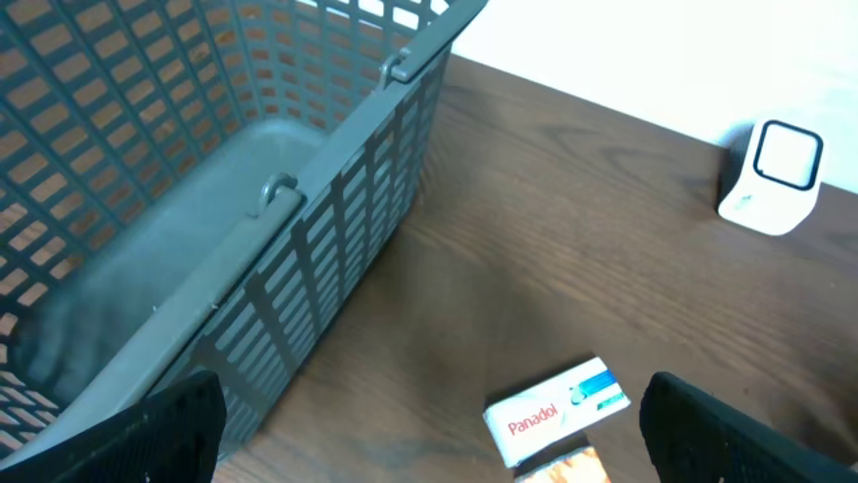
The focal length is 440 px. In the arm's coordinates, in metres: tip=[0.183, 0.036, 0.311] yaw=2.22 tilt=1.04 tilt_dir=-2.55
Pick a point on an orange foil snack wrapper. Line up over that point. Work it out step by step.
Orange foil snack wrapper: at (579, 460)
Going straight down, the gripper lands: below the picture
Error right in the picture ≈ 0.161 m
Error up in the picture ≈ 0.025 m
Picture right, in the arm's axes = (cos(yaw), sin(yaw)) = (cos(2.22), sin(2.22)) = (-0.605, 0.797)
Picture up, in the arm's axes = (-sin(yaw), cos(yaw)) = (-0.797, -0.605)
Move = error right × picture right + error up × picture up = 0.161 × (-0.605, 0.797) + 0.025 × (-0.797, -0.605) = (-0.117, 0.113) m
Target = tip + move = (0.183, 0.036) + (-0.117, 0.113) = (0.066, 0.149) m
Length of the move = √((-0.117)² + 0.113²) = 0.163 m
Lined up before moving (within 0.02 m)? 0.163 ≥ 0.02, so no
